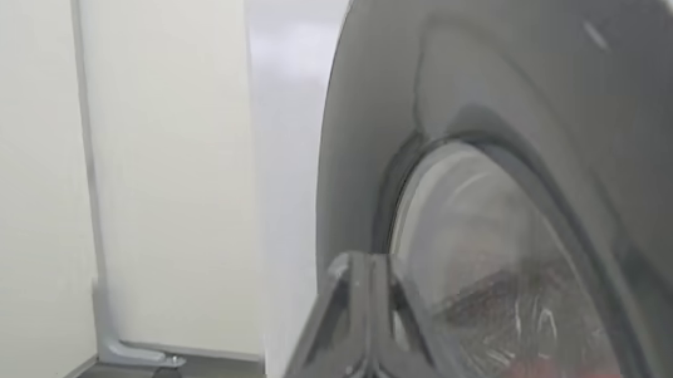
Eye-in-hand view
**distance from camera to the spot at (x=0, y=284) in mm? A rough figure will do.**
1095 mm

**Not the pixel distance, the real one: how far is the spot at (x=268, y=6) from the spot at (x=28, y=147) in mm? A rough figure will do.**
862 mm

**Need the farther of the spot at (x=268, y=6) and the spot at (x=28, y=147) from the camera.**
the spot at (x=28, y=147)

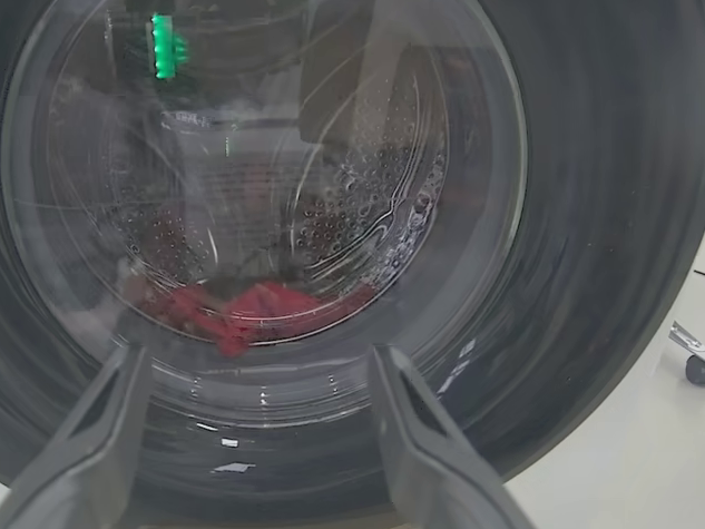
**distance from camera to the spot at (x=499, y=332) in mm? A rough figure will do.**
349 mm

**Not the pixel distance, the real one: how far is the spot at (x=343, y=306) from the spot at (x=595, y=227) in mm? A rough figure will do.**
174 mm

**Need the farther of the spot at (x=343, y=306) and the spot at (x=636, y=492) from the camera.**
the spot at (x=636, y=492)

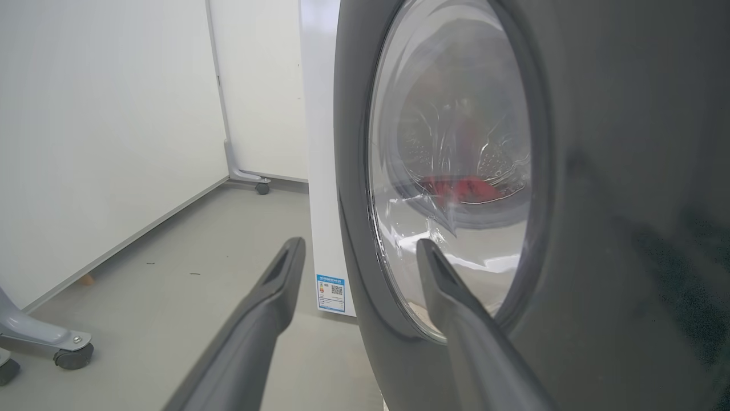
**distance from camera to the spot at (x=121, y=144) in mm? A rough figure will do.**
760 mm

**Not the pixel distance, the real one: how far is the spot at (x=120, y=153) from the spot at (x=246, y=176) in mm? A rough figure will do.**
578 mm

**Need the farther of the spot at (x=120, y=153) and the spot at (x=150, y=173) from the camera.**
the spot at (x=150, y=173)

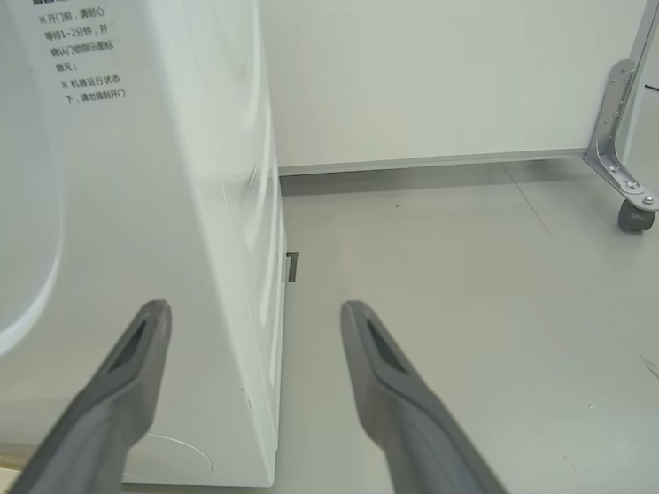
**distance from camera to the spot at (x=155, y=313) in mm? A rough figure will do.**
87 mm

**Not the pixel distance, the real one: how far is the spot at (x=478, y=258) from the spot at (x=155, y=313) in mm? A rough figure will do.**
715 mm

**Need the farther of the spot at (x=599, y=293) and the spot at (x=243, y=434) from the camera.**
the spot at (x=599, y=293)

